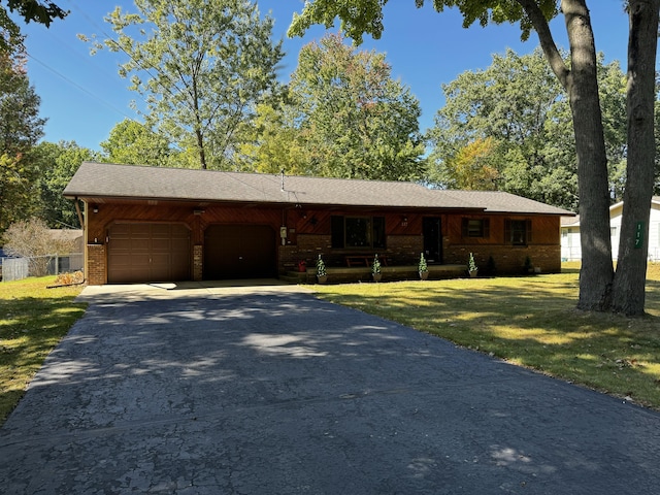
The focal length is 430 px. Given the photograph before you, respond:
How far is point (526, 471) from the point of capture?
2.59 meters

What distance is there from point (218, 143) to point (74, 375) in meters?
27.3

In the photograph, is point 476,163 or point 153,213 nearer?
point 153,213

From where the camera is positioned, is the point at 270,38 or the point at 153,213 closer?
the point at 153,213

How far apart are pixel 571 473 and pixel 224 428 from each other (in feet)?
7.69

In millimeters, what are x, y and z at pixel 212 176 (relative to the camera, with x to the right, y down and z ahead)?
(-4779, -2884, 17469)

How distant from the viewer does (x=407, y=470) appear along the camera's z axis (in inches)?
103

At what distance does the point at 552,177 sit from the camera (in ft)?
110

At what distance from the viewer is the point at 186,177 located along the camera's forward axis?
652 inches

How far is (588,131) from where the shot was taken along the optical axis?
25.0 ft

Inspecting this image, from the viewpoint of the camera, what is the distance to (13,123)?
22.2m

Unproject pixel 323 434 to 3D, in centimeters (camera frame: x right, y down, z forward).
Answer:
(-5, 137, 312)

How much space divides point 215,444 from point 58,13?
5.40 metres

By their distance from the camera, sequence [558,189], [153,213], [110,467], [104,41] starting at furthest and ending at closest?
[558,189] > [104,41] > [153,213] > [110,467]

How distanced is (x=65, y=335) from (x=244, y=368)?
3.56m

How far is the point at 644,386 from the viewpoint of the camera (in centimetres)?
418

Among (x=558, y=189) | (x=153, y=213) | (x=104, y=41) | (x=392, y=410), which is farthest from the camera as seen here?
(x=558, y=189)

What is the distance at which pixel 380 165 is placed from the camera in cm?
3012

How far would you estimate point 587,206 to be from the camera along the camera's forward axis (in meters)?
7.64

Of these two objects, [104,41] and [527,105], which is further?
[527,105]

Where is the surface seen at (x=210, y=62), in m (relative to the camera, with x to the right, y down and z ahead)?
(-8.03, -12.49, 28.86)

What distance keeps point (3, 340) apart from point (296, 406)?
511cm

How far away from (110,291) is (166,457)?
11.1 m
